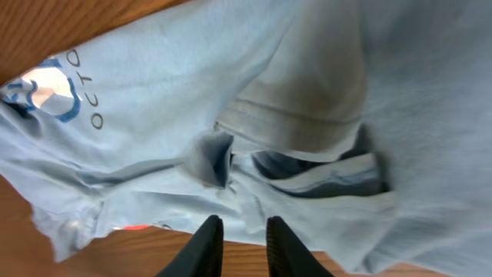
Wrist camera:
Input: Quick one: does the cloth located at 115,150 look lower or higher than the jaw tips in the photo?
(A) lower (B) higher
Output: B
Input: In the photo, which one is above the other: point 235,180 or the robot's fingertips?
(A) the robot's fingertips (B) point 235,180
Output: B
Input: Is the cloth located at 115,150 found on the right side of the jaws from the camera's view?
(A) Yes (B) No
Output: B
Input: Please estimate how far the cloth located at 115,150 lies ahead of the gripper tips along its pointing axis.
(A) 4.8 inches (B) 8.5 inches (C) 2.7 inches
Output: A
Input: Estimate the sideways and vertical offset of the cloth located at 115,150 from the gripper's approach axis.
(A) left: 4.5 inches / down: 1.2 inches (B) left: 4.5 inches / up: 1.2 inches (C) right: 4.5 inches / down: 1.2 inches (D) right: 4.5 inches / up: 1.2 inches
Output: A
